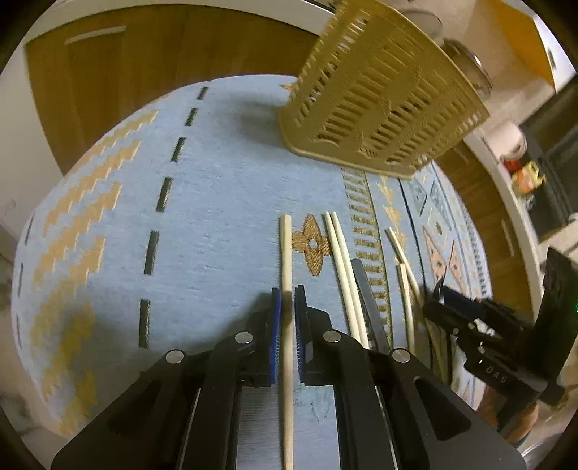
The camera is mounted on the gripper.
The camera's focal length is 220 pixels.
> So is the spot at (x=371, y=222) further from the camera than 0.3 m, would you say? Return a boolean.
false
